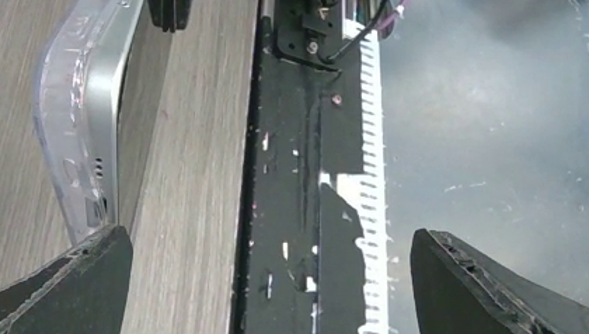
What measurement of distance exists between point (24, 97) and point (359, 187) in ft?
0.93

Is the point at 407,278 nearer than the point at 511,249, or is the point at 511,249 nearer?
the point at 407,278

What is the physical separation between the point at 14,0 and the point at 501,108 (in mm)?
497

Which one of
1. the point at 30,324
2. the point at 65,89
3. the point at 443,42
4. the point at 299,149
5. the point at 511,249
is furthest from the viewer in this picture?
the point at 443,42

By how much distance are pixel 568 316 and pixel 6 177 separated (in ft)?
1.31

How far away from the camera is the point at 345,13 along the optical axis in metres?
0.61

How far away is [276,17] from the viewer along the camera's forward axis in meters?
0.57

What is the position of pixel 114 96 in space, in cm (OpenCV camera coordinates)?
(-3.8, -1.5, 12.7)

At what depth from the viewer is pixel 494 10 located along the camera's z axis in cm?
74.0

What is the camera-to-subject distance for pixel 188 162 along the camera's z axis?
478 millimetres

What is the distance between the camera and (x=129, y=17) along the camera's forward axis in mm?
143

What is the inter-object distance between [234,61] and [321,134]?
0.331ft

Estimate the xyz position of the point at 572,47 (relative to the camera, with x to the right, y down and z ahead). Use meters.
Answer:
(0.363, -0.157, 0.789)

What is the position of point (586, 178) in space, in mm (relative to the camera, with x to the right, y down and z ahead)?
(338, 14, 699)

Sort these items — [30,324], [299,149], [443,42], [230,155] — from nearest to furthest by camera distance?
[30,324], [230,155], [299,149], [443,42]

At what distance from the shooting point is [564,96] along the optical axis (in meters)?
0.74

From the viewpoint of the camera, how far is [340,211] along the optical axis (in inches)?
20.61

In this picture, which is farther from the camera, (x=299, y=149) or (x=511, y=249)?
(x=511, y=249)

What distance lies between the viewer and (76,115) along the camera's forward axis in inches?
4.98

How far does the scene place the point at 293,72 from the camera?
55.9 cm

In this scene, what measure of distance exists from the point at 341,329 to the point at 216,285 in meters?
0.11

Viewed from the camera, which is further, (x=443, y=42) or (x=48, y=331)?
(x=443, y=42)

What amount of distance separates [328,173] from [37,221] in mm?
241
